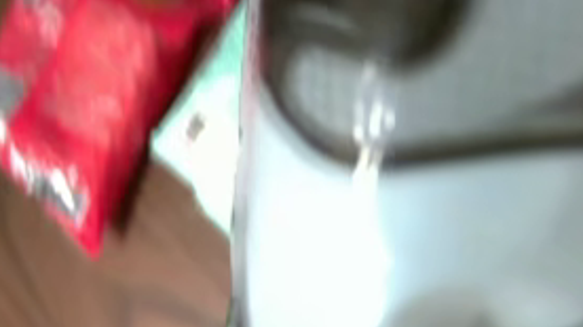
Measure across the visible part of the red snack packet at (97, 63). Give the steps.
Physical size ≈ 9.3 cm
Opposite edges: (7, 14), (168, 103)
Size in the image = √((168 - 7)² + (103 - 14)²) = 184 px
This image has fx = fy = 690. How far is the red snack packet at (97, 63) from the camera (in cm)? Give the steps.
Distance = focal length × physical size / size in the image = 690 × 9.3 / 184 = 34.9 cm
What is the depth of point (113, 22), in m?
0.319
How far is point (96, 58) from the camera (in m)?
0.322
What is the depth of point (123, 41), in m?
0.318
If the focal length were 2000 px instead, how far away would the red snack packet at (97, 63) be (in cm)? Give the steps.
Distance = focal length × physical size / size in the image = 2000 × 9.3 / 184 = 101.1 cm
